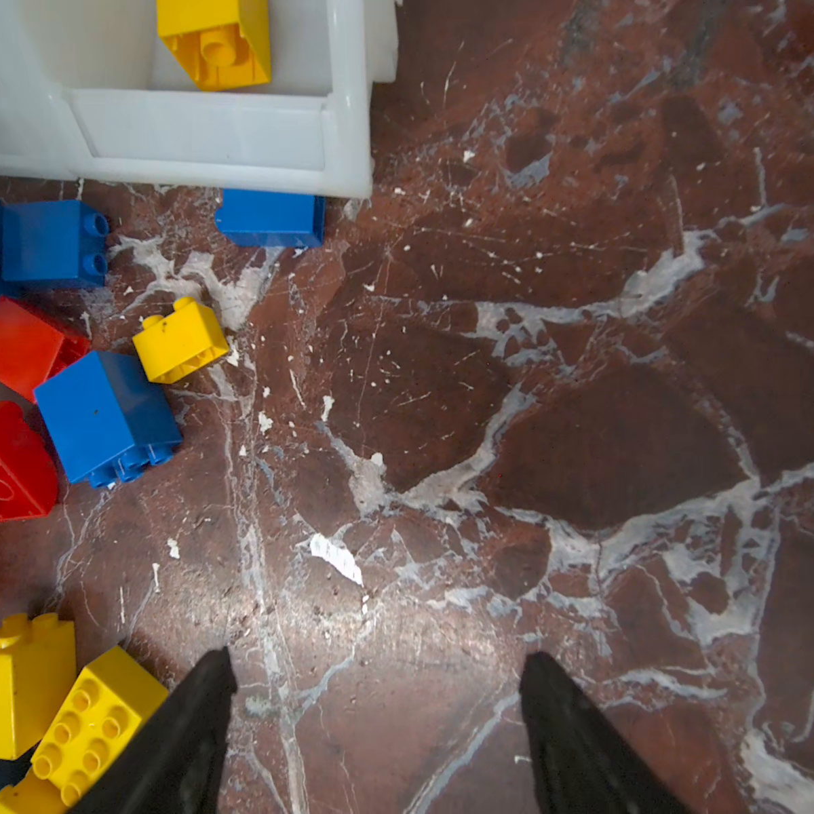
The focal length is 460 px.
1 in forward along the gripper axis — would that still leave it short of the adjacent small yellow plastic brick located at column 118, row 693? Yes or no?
yes
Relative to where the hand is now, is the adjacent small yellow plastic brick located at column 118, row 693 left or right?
left
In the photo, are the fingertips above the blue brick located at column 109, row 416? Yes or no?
no
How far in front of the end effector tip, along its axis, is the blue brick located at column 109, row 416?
around 9.4 cm
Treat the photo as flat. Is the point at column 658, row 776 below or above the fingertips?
below
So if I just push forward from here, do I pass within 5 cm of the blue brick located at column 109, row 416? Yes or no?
no
